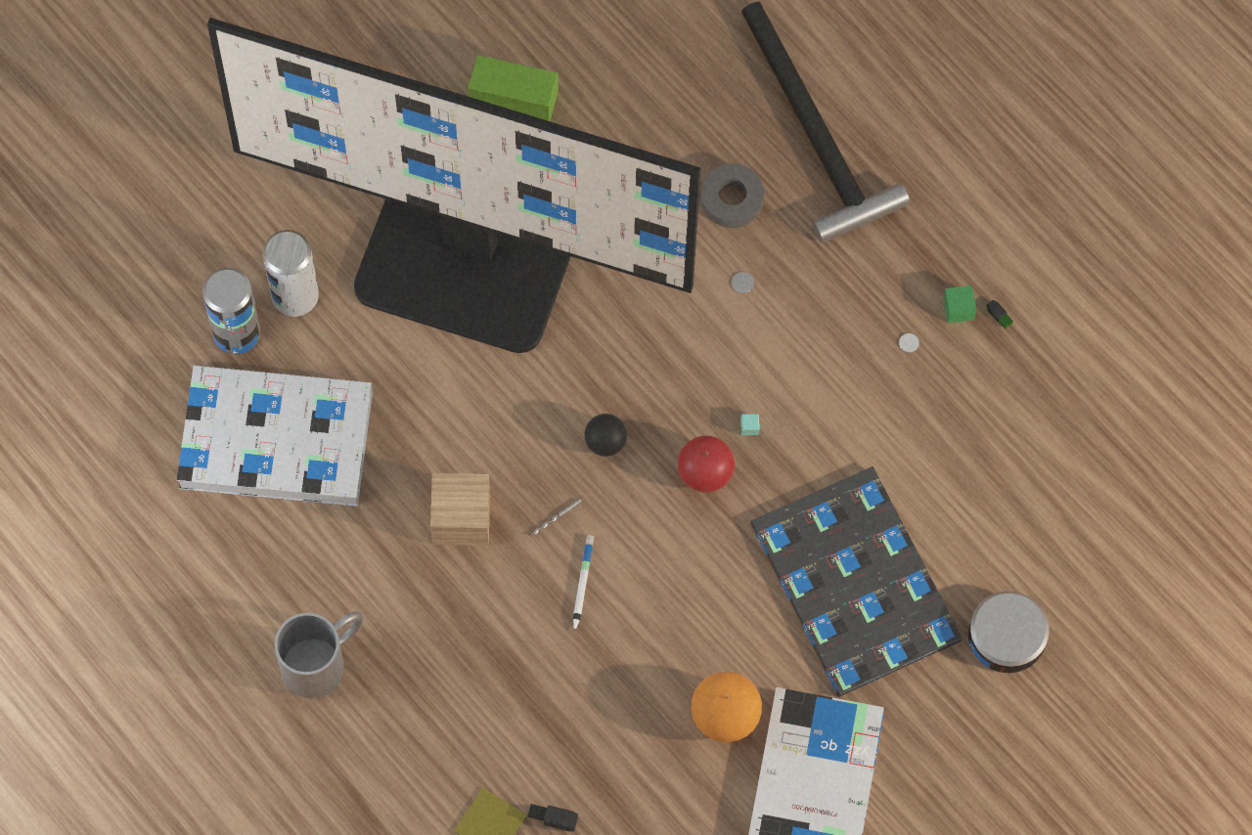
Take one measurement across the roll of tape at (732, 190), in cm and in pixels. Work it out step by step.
Real size ≈ 7.5 cm
Endpoints: (732, 163), (732, 227)
Apparent size = 227 - 163 = 64 px
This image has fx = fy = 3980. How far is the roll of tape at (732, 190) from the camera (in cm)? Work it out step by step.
Depth = focal length · real size / apparent size = 3980 · 7.5 / 64 = 466.4 cm
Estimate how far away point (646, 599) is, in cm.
434.0
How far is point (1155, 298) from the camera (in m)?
4.465
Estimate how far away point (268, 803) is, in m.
4.259
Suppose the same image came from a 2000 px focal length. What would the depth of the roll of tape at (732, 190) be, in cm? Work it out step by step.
Depth = focal length · real size / apparent size = 2000 · 7.5 / 64 = 234.4 cm
